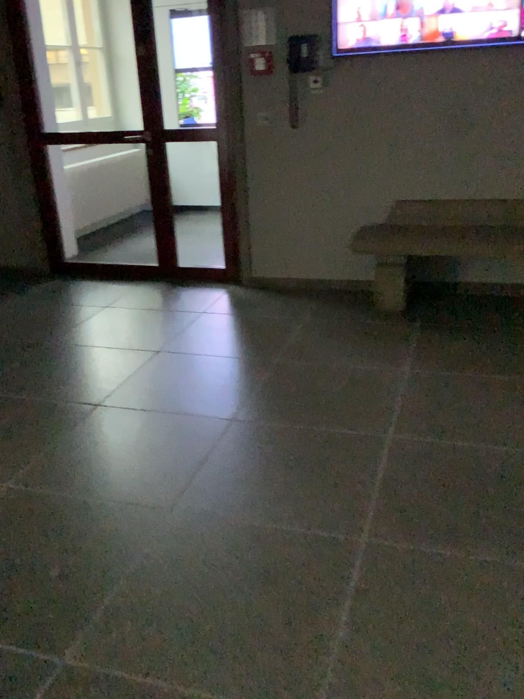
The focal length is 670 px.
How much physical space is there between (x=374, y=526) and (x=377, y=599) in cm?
33

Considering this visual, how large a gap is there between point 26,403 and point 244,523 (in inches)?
58.4

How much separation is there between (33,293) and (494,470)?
11.9 ft

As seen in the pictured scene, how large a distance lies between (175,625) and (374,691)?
57cm

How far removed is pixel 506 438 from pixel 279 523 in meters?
1.02

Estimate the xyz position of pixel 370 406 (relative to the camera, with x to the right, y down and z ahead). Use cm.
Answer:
(49, 26, 303)

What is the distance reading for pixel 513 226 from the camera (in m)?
3.96

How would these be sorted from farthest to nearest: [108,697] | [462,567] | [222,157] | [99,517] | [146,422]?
[222,157] → [146,422] → [99,517] → [462,567] → [108,697]

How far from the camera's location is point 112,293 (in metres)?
4.85

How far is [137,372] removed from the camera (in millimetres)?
3538

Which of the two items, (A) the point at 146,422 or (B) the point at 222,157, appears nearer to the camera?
(A) the point at 146,422

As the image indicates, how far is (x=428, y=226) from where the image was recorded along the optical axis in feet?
13.6

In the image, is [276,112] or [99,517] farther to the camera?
[276,112]

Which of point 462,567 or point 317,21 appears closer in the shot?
point 462,567

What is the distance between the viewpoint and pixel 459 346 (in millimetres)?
3594

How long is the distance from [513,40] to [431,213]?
41.7 inches

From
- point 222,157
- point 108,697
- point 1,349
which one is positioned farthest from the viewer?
point 222,157

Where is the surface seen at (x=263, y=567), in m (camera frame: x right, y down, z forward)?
(0.00, 0.67, 2.08)

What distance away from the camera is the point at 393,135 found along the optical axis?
420cm

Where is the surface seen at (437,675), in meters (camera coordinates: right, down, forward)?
(0.43, 0.80, 1.68)

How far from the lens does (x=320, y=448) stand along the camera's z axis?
108 inches

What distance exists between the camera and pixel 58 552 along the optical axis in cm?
220

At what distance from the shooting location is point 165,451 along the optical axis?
277 centimetres
